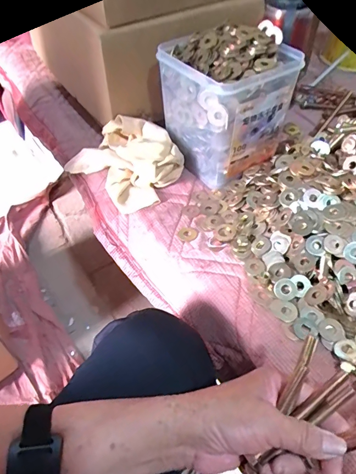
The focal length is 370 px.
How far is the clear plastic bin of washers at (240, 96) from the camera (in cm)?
54.0
